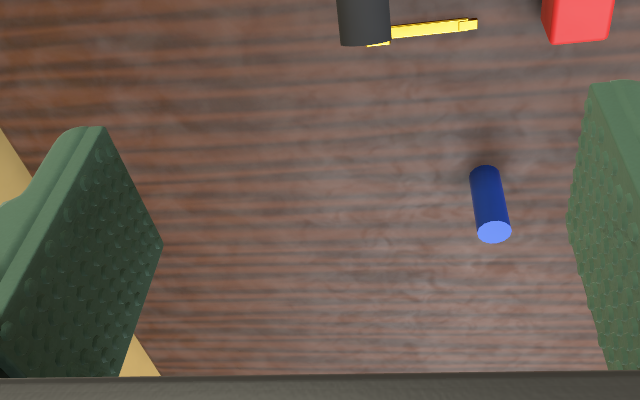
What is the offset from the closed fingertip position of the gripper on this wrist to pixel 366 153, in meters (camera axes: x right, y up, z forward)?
(0.049, 0.049, 0.571)

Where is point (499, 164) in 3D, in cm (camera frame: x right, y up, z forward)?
(20.7, 4.1, 69.9)

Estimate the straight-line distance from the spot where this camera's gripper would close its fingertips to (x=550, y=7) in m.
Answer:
0.467

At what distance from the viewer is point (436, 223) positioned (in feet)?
2.542

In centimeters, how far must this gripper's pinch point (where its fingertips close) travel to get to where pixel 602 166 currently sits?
5.1

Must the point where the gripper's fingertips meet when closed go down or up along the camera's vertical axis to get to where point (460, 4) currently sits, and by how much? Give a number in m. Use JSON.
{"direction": "up", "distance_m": 0.178}

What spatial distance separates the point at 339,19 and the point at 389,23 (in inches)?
1.04

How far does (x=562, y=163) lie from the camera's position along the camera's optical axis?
0.691 m

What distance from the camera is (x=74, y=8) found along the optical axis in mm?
601

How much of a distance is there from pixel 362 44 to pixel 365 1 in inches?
0.84

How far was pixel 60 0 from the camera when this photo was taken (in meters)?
0.596

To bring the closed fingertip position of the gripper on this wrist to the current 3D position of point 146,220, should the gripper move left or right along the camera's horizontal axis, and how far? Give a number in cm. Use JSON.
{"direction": "left", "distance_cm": 4.6}

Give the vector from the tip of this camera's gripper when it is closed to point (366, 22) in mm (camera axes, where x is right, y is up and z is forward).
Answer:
(19, 86, 179)

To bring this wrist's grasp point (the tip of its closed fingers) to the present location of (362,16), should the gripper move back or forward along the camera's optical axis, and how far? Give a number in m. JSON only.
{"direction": "forward", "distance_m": 0.178}

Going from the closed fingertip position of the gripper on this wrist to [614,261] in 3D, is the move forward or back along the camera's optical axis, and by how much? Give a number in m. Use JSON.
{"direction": "back", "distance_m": 0.031}

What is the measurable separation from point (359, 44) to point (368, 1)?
22 millimetres

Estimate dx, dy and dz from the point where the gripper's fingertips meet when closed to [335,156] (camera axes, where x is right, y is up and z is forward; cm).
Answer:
(1.3, 4.6, 57.8)

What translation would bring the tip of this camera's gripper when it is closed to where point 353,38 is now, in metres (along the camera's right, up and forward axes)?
(0.012, 0.079, 0.184)

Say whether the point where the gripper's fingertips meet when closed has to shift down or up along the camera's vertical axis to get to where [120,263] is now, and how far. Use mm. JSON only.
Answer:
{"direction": "down", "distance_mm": 19}

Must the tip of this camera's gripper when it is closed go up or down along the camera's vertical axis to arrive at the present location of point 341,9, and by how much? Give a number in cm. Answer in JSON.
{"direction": "up", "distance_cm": 9.3}
